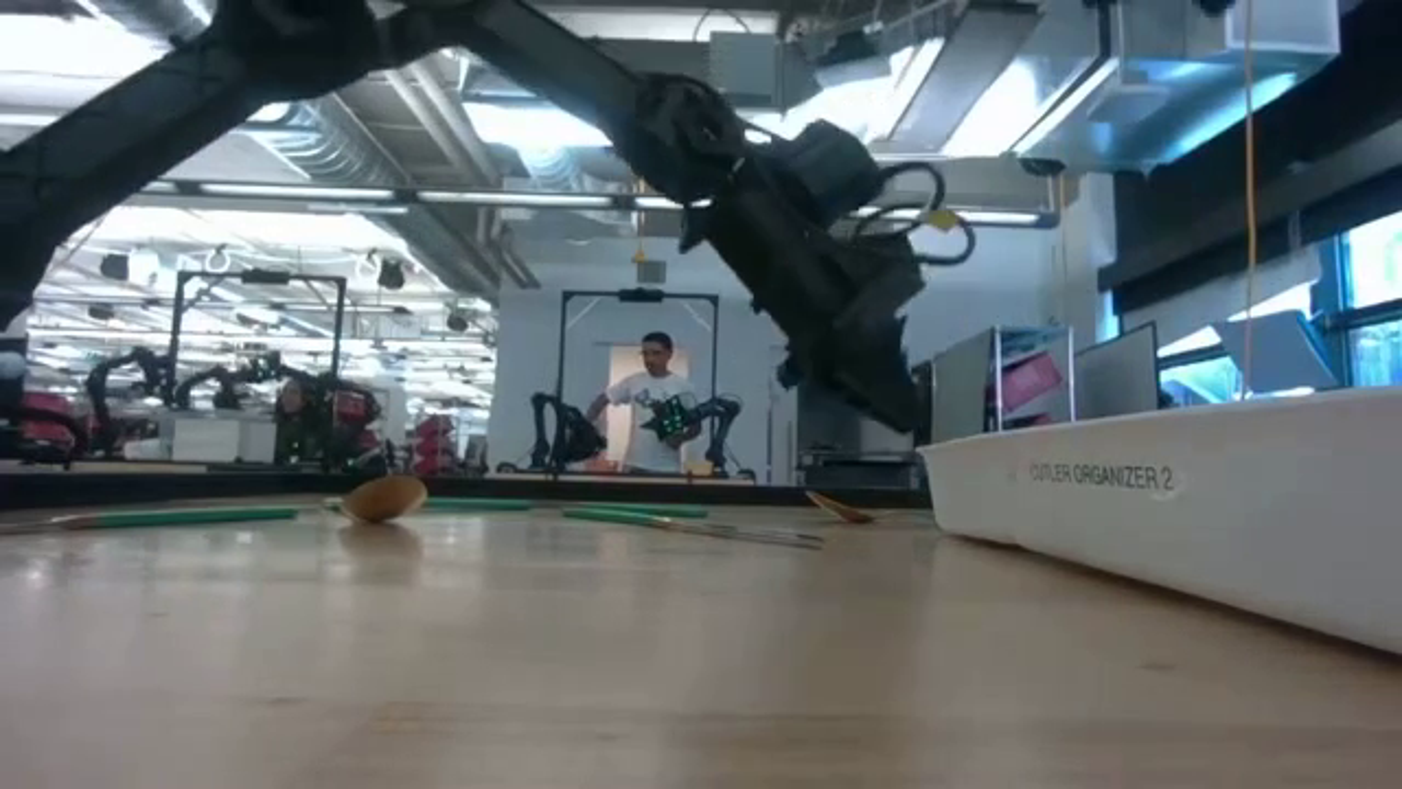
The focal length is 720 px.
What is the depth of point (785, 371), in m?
0.56
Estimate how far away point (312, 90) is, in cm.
46.8
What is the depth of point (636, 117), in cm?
47.4
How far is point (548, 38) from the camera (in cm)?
46.9
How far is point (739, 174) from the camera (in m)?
0.54
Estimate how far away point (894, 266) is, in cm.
42.7
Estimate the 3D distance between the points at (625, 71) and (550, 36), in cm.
5.2
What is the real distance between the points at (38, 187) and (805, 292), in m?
0.44
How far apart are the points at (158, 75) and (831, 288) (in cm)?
41.9
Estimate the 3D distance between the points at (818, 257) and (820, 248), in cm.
0.7
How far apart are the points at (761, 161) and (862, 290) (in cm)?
13.6
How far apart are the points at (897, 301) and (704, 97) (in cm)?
19.4
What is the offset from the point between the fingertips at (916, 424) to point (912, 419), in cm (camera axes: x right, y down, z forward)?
-0.8, -0.4, -1.6
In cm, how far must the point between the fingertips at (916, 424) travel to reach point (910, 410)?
2.1
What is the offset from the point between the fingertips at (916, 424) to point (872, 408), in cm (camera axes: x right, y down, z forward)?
-2.9, -1.1, 1.0
